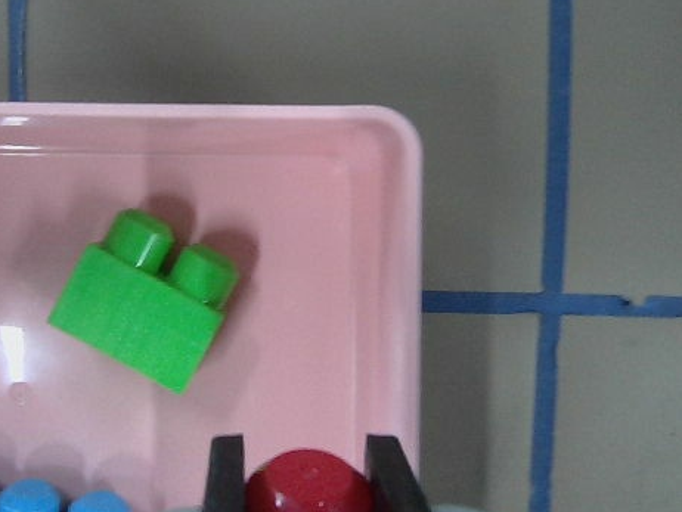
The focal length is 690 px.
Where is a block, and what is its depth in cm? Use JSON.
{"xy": [154, 319], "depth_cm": 28.2}
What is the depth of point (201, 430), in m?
0.317
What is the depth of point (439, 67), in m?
0.303
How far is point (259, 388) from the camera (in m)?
0.315
